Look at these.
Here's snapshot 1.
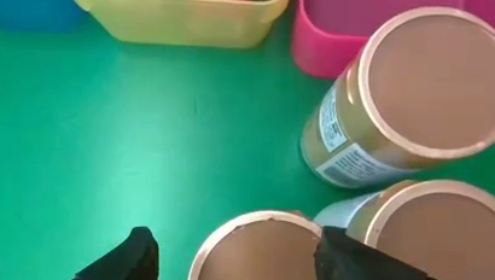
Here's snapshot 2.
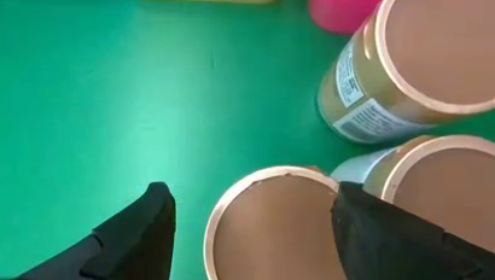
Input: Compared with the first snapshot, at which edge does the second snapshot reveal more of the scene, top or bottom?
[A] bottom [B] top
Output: [A]
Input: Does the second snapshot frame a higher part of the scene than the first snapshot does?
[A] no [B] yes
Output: [A]
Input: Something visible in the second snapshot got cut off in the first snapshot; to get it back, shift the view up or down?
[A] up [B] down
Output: [B]
